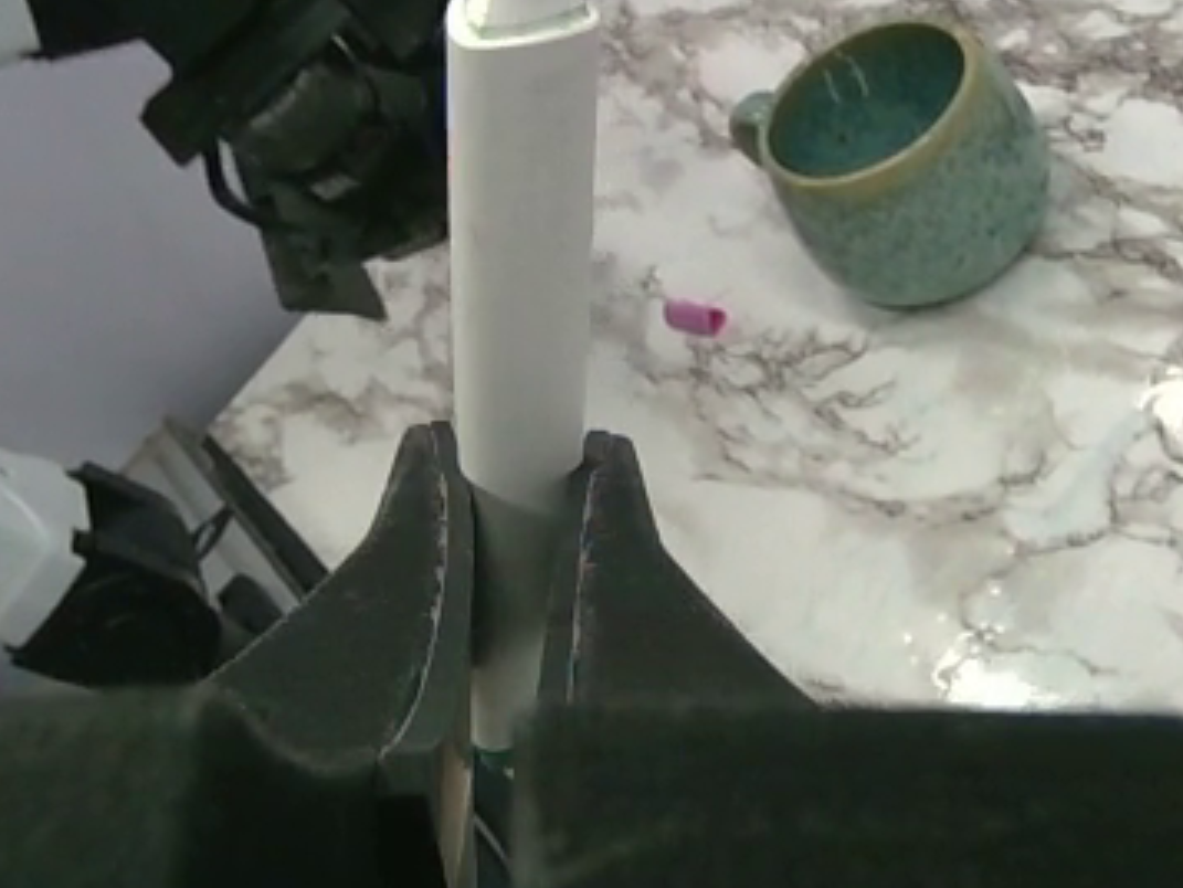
**Question:** Turning the camera which way, left or right, would succeed in moving the green glazed cup toward the centre of the frame?
**Answer:** right

**Question:** Suppose a half-photo thumbnail must exclude the green glazed cup. Which half, right or left, should it show?
**Answer:** left

